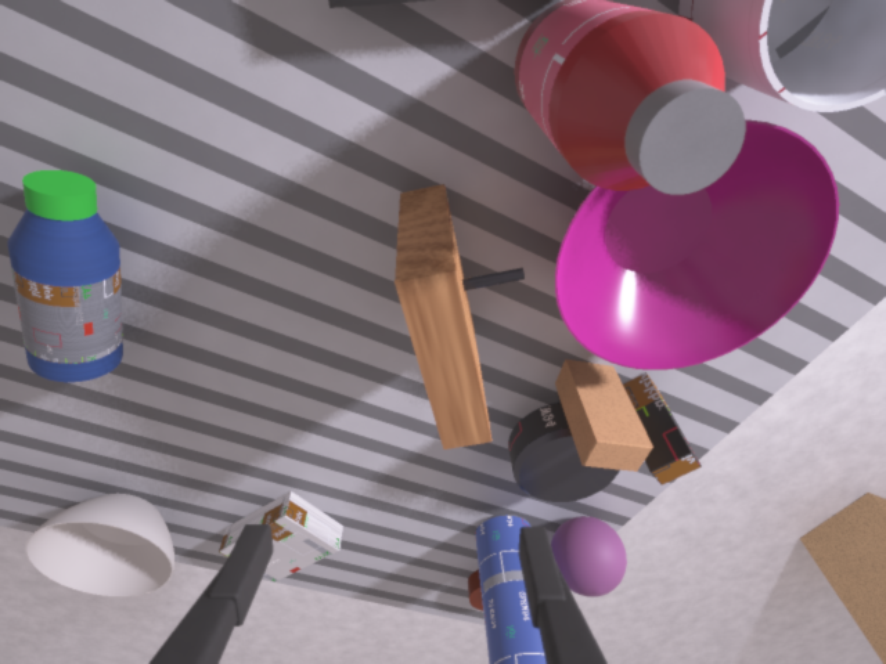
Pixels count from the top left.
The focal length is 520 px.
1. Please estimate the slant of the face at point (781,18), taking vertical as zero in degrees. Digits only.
90
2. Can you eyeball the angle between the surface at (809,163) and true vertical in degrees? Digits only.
27
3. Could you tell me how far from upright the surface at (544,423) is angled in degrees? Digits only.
0
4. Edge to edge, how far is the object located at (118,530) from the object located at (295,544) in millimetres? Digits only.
34
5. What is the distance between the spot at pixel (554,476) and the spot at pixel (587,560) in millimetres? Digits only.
97
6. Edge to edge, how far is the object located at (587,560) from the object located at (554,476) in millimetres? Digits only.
49
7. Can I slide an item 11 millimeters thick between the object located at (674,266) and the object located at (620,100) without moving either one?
no
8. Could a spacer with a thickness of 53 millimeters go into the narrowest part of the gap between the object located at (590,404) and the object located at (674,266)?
no
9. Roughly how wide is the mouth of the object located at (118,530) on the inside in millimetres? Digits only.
107
